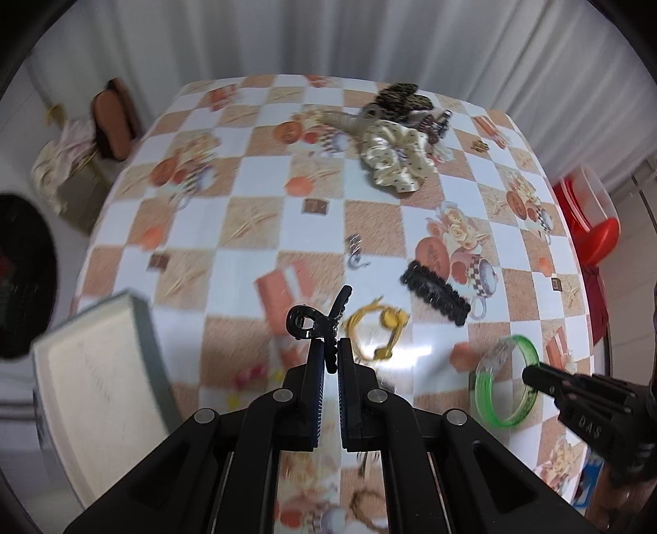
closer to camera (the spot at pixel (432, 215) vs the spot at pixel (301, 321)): spot at pixel (301, 321)
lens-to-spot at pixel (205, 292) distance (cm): 21.9
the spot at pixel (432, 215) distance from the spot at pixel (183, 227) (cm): 28.2
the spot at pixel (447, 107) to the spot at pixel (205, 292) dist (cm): 51.4
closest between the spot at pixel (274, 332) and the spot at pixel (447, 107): spot at pixel (274, 332)
